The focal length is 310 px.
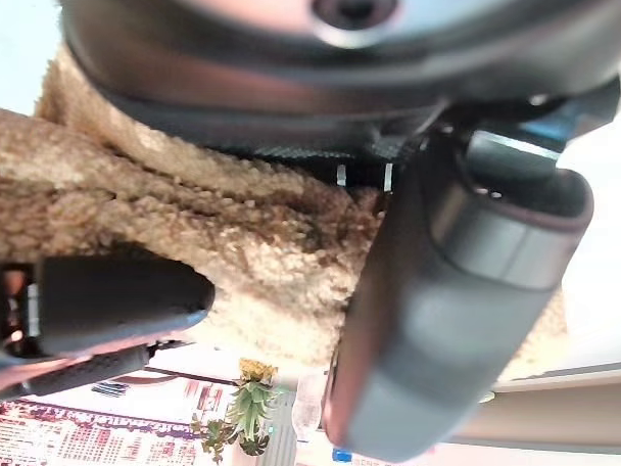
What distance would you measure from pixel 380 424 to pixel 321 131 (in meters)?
0.073

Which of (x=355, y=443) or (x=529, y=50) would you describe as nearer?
(x=529, y=50)

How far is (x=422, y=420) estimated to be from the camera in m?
0.071

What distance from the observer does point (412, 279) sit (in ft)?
0.200

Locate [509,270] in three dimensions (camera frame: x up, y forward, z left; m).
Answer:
(-0.007, 0.053, -0.035)

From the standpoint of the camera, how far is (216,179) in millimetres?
84

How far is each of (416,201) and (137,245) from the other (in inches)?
2.71

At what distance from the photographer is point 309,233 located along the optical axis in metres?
0.081

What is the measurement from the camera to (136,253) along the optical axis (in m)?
0.081

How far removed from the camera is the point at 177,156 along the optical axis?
0.081m

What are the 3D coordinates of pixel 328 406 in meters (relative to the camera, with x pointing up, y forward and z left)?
(-0.050, 0.088, -0.005)

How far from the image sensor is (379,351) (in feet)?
0.225

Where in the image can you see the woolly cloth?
(241, 245)

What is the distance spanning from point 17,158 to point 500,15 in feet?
0.351

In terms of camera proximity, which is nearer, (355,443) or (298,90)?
(298,90)

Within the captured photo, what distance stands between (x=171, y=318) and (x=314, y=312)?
0.036m

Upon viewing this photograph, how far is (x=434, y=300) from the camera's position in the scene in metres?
0.059
